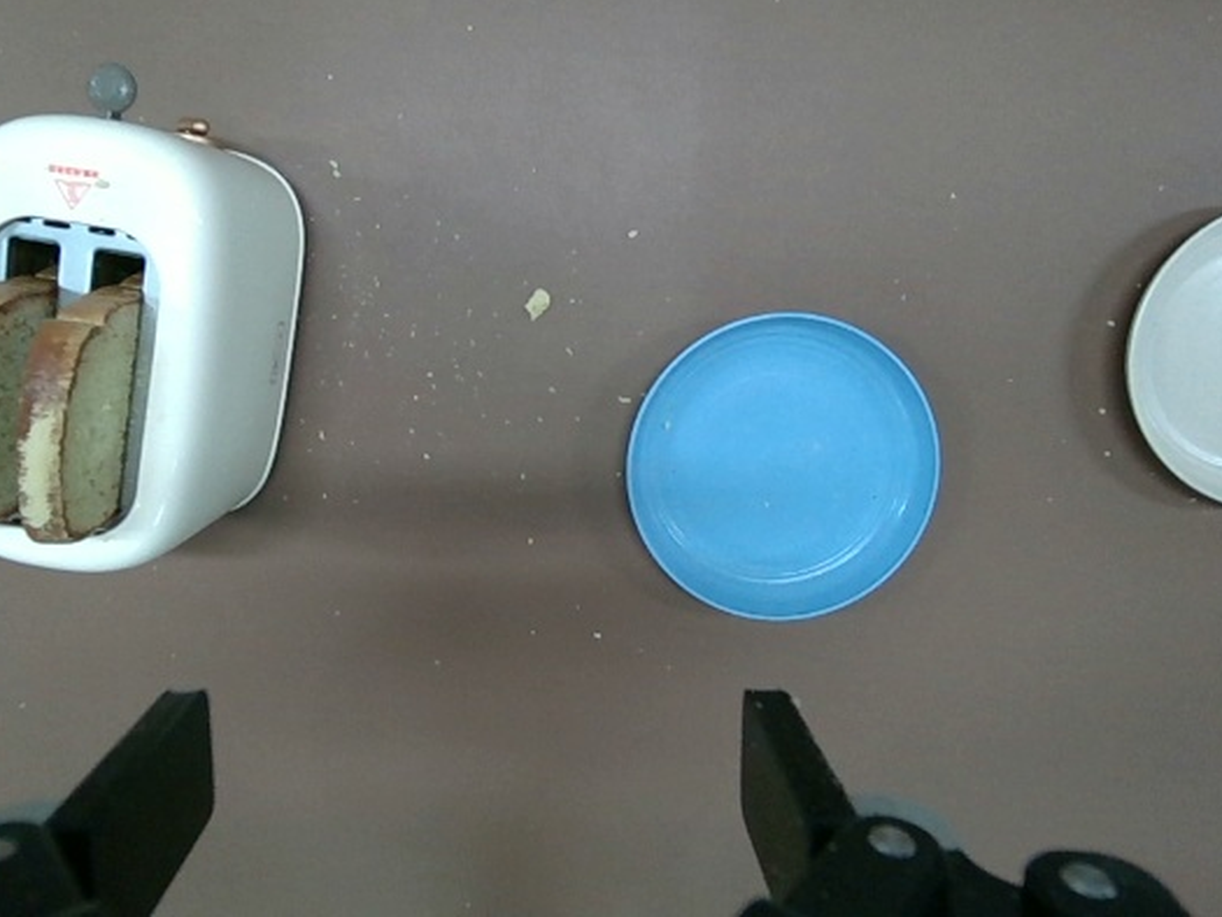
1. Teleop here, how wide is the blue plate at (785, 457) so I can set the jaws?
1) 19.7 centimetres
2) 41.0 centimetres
1)
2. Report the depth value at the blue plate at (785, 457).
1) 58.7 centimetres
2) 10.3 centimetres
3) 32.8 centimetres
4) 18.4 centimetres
1)
